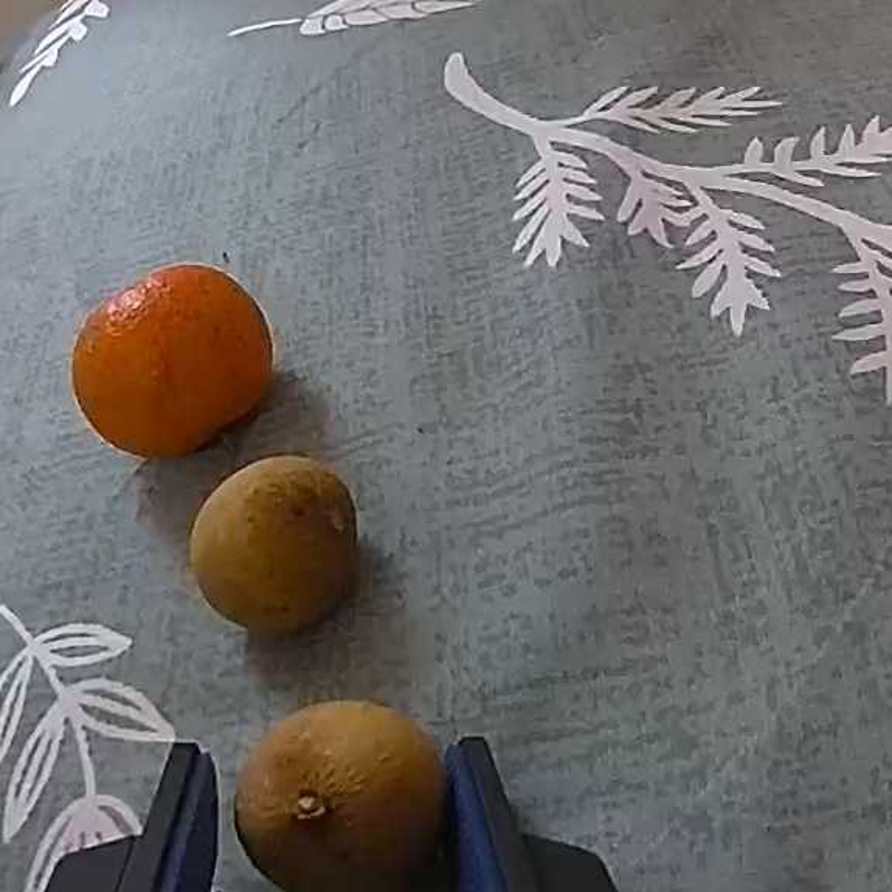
Q: For a vector drawn from the orange located at (x=176, y=354) to the brown-green round fruit located at (x=338, y=795) in image coordinates, does its horizontal component point left or right?
A: Right
Q: With x increasing toward the image's left edge, which of the orange located at (x=176, y=354) or the brown-green round fruit located at (x=338, y=795) has the larger x?
A: The orange
Q: Is `depth(the brown-green round fruit located at (x=338, y=795)) - depth(the orange located at (x=176, y=354))` negative or positive?
A: Negative
Q: By the rule that equal-sized things look smaller with distance, which of two equal-sized objects at these positions would seem smallest, the orange located at (x=176, y=354) or the brown-green round fruit located at (x=338, y=795)?
A: The orange
